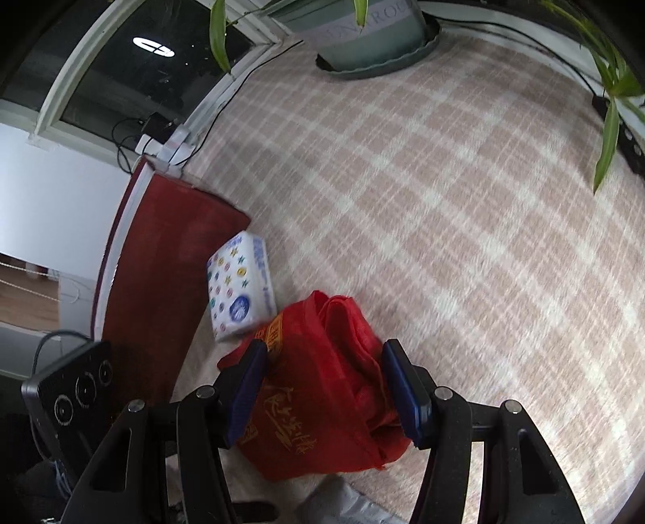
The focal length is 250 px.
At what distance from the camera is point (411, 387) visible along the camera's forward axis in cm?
7.7

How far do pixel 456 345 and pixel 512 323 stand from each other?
3.2 cm

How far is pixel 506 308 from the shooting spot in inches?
3.90

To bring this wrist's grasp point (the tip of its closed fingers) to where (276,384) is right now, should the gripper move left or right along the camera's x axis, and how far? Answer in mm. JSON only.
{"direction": "left", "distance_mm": 24}

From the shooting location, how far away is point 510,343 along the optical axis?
9.4 centimetres

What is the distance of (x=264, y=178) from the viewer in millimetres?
225

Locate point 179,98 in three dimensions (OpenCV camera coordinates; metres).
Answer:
(-0.307, -0.391, 0.365)

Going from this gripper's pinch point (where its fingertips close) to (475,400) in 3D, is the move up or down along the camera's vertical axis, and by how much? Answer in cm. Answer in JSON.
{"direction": "down", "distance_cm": 2.4}

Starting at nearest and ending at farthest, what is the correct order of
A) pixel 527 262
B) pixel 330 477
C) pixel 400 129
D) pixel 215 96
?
pixel 527 262, pixel 330 477, pixel 400 129, pixel 215 96

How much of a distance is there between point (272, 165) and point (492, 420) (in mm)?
252

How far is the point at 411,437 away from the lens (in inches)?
2.60

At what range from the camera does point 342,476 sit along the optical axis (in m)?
0.123

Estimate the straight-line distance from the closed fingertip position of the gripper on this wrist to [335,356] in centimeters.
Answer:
2.4

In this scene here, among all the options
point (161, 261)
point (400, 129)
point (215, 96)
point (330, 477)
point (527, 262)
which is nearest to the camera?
point (527, 262)

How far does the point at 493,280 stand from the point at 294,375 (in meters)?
0.109

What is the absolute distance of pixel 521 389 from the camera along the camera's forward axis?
8.4cm

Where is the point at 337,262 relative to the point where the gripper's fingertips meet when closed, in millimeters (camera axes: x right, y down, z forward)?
(8, -47, 30)

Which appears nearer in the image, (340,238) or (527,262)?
(527,262)

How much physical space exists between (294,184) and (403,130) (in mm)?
99

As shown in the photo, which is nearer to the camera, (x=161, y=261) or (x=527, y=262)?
(x=527, y=262)

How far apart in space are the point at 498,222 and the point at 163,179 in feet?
0.706

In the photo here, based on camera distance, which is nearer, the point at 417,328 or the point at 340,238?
the point at 417,328

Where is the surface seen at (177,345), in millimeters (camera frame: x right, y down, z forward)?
(-155, 70, 229)

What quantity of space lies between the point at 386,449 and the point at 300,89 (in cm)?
34.4

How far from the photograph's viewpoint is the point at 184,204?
0.542ft

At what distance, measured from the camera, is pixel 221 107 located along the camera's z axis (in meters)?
0.381

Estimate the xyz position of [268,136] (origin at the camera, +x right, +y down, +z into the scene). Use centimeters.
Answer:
(-6.0, -16.0, 24.3)
